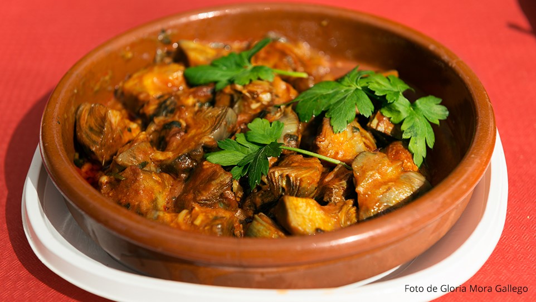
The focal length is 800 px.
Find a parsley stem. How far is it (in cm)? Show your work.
Position in the image: (316, 156)
Edge pixels: (281, 146), (351, 167)
Size in pixels = √((351 − 281)² + (167 − 146)²) = 73 px
Physical size ≈ 2.6 cm
Depth = focal length × physical size / size in pixels = 800 × 2.6 / 73 = 28.5 cm
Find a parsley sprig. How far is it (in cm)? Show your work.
Position in the image: (361, 101)
Edge pixels: (301, 93), (446, 117)
Size in pixels = √((446 − 301)² + (117 − 93)²) = 147 px
Physical size ≈ 5.5 cm
Depth = focal length × physical size / size in pixels = 800 × 5.5 / 147 = 29.9 cm
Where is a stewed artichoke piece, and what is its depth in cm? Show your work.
Position in the image: (202, 220)
Edge pixels: (147, 216), (241, 225)
Size in pixels = √((241 − 147)² + (225 − 216)²) = 94 px
Physical size ≈ 3.1 cm
Depth = focal length × physical size / size in pixels = 800 × 3.1 / 94 = 26.4 cm
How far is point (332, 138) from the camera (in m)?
0.29
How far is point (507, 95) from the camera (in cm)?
37.9
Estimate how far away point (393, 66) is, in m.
0.35
